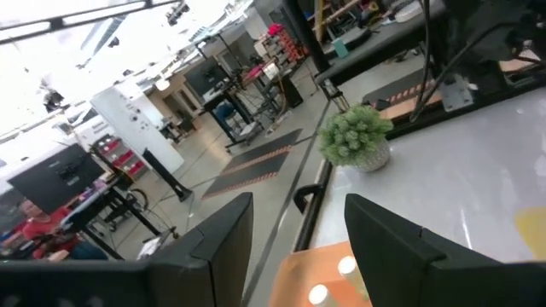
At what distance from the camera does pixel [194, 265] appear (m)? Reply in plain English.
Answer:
Roughly 0.05 metres from the viewpoint.
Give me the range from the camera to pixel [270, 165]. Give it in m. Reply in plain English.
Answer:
About 3.37 metres.
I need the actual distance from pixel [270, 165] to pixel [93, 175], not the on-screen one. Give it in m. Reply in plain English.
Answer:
Around 1.93 metres, point to point.
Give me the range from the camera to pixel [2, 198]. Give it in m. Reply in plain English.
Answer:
I'd say 2.92 metres.
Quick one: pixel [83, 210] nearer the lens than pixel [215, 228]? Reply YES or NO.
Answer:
NO
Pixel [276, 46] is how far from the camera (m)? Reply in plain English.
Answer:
About 4.92 metres from the camera.
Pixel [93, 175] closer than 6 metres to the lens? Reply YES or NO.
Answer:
YES
